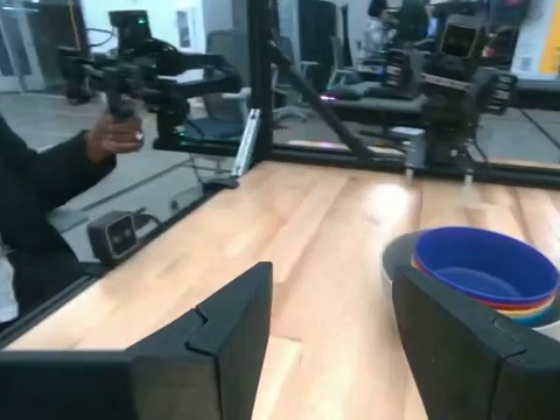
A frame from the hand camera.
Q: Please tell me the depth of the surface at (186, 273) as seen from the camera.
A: Roughly 42.9 cm
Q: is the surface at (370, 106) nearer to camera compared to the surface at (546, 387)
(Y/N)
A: N
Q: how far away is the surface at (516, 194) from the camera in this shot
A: Roughly 61.6 cm
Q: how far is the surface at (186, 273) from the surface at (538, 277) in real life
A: Roughly 34.9 cm
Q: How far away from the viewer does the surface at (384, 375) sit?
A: Roughly 29.2 cm
